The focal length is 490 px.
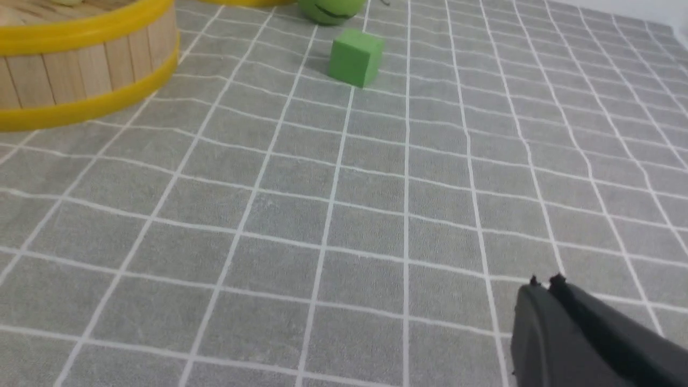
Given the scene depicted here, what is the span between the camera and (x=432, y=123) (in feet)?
1.292

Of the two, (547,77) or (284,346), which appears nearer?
(284,346)

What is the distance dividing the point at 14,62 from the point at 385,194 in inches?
9.08

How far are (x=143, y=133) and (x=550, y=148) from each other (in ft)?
1.006

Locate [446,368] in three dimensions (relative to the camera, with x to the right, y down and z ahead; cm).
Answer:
(4.3, 7.8, 22.8)

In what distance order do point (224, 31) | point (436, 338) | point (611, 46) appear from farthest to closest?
point (611, 46)
point (224, 31)
point (436, 338)

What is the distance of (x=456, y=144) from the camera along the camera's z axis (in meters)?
0.377

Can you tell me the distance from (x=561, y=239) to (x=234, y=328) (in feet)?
0.686

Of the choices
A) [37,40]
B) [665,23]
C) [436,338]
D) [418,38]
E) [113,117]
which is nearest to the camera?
[436,338]

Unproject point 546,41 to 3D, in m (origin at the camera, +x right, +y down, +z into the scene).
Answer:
(0.226, -0.190, 0.575)

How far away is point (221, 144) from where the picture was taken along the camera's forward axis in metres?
0.328

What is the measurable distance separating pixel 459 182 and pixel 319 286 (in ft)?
0.457

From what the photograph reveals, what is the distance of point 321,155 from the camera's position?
33.7cm

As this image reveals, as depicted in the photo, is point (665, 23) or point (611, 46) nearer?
point (611, 46)

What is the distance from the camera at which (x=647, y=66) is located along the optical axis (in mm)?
570

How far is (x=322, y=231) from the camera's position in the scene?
0.283m

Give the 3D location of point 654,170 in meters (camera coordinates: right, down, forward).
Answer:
(0.243, -0.026, 0.396)

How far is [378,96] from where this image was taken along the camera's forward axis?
41.2 cm

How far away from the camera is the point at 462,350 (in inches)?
9.36

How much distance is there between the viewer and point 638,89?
1.692 ft

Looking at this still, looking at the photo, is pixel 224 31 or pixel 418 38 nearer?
pixel 224 31

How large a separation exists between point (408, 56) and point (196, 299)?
13.19 inches

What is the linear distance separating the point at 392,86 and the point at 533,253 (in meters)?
0.203
